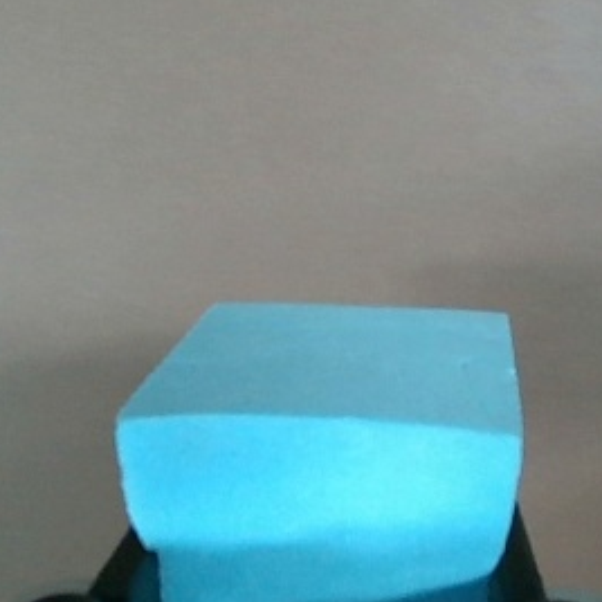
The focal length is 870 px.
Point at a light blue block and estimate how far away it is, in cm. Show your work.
Position in the image: (322, 454)
Endpoints: (138, 528), (504, 542)
Size in pixels = sqrt((504 - 138)^2 + (542 - 528)^2) = 366 px
Real size: about 5.5 cm
Depth = focal length * real size / size in pixels = 870 * 5.5 / 366 = 13.1 cm
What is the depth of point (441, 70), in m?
0.295
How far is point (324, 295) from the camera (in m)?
0.298
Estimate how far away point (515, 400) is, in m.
0.139
